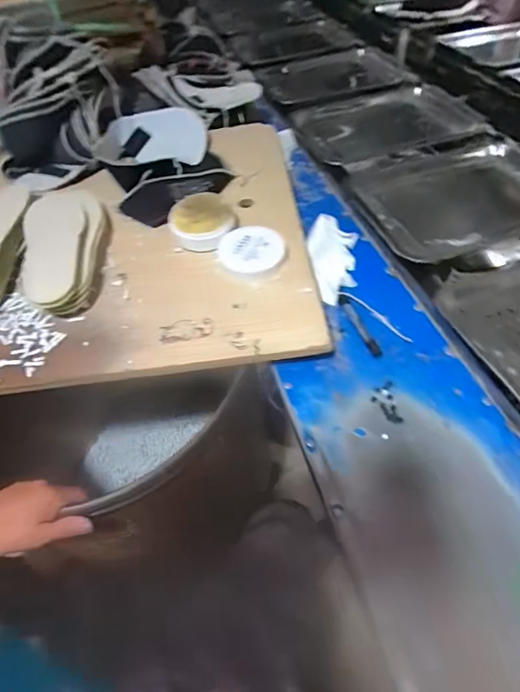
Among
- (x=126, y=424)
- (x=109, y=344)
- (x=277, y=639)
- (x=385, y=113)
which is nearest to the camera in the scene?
(x=277, y=639)

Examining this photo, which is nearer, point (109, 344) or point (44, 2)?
point (109, 344)

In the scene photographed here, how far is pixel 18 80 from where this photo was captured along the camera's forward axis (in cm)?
79.0

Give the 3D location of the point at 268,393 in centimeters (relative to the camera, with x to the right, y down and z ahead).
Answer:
(2.1, 12.4, 105.5)

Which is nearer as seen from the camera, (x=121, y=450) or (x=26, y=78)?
(x=26, y=78)

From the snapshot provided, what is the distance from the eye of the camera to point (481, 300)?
55.5cm

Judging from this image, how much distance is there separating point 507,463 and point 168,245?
21.79 inches

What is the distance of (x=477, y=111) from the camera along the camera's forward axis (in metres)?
0.930

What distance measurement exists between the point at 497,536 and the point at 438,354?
0.241 metres

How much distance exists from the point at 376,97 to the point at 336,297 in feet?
2.214

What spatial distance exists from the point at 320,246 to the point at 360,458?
1.166 ft

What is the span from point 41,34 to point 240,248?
1.949ft

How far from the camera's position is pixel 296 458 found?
1.093 meters

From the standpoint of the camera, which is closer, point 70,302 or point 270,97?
point 70,302

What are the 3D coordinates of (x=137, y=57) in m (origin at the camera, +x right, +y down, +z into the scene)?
(-0.276, -0.650, 0.909)

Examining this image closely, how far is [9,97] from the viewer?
2.691 ft

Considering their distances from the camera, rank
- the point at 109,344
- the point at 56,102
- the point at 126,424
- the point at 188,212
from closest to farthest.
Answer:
the point at 109,344 < the point at 188,212 < the point at 56,102 < the point at 126,424

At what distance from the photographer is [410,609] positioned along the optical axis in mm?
398

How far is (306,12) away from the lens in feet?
4.699

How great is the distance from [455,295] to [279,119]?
695 mm

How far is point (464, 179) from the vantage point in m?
0.787

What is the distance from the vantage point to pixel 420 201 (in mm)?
831

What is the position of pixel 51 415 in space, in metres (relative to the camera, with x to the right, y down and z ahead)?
(-0.552, 0.186, 1.069)
